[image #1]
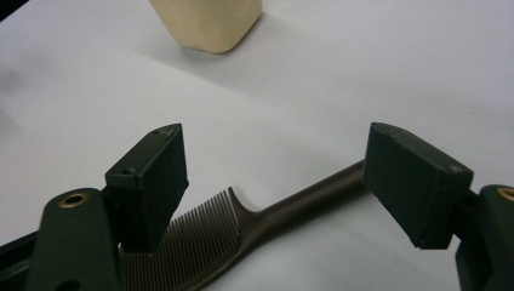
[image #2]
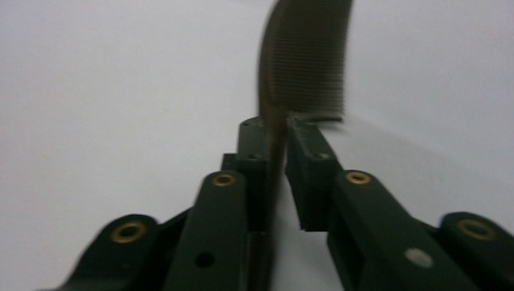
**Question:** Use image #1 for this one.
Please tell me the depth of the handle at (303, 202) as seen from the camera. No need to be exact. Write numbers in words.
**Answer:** Six inches.

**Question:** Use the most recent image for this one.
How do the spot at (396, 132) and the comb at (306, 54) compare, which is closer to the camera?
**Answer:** The spot at (396, 132).

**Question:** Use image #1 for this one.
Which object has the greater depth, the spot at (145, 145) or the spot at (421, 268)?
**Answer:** The spot at (421, 268).

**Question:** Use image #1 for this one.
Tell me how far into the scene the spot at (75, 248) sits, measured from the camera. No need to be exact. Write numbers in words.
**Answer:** Two inches.

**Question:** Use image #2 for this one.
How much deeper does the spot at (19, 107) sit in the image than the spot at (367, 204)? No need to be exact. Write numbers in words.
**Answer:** Six inches.

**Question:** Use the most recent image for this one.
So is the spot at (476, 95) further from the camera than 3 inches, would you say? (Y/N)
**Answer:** Y.

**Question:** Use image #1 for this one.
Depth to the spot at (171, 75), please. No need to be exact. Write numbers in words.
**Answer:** Eleven inches.

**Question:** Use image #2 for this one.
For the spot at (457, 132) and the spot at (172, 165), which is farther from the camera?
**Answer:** The spot at (172, 165).

